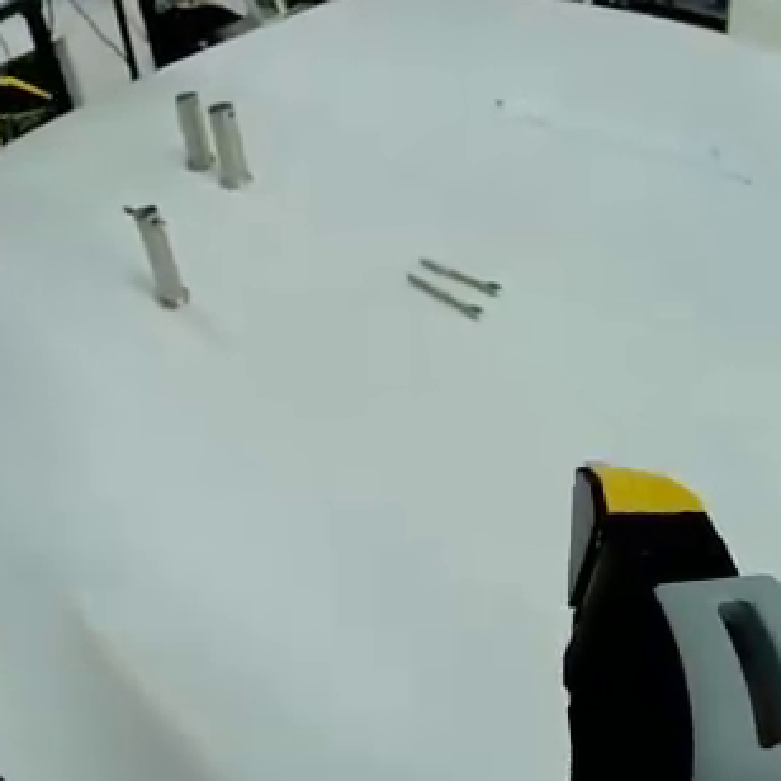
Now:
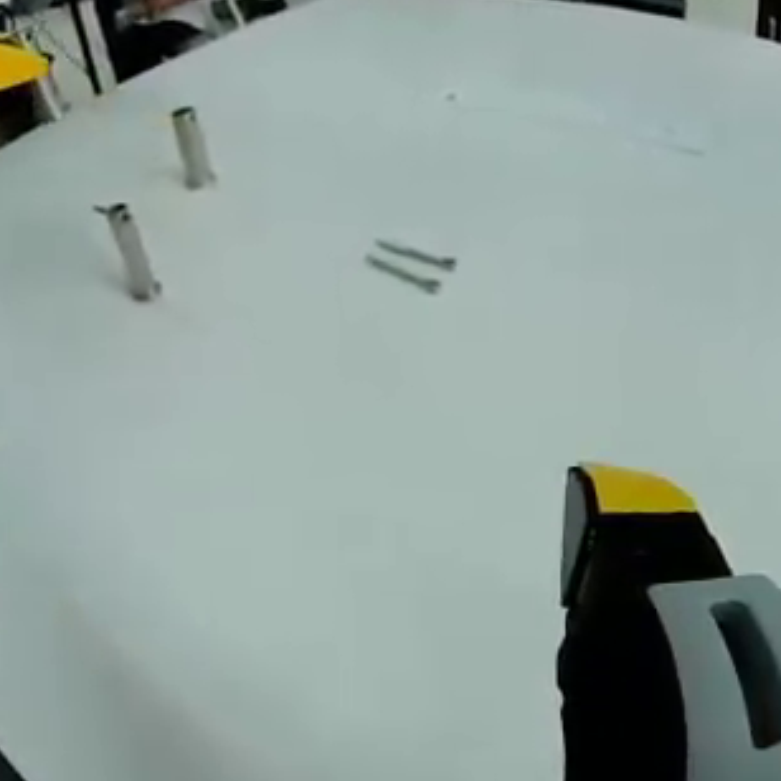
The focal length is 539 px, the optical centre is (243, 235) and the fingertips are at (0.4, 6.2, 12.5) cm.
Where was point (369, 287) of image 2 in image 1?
[408, 307]
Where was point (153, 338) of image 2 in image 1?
[177, 345]
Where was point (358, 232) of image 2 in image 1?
[398, 247]
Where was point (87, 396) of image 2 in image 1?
[107, 407]
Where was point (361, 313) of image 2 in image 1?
[396, 333]
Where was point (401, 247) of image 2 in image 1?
[445, 268]
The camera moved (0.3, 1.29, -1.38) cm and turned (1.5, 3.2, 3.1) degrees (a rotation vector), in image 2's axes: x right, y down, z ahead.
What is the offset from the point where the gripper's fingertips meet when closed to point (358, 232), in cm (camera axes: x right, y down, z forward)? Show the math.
Same point in image 1: (398, 247)
Lens distortion: small
Corrected for the turn = (398, 247) rotated by (-1.5, -3.2, -3.1) degrees = (367, 253)
Shift in y = 253 - 232 = 21 px
Pixels from centre = 253 - 235 = 18 px
Depth = (focal length · move down - pixels from centre · move ahead) / shift = (539 · 1.29 - 18 · (-1.38)) / 21 = (695.31 - (-24.84)) / 21 = 720.15 / 21 = 34.3 cm
Right of the camera ≈ 7.5 cm
Down from the camera ≈ -0.2 cm
Offset = (right, down, depth) - fingertips = (7.5, -0.2, 34.3) - (0.4, 6.2, 12.5) = (7.1, -6.4, 21.8) cm
Would closing now pinch that exact spot? no
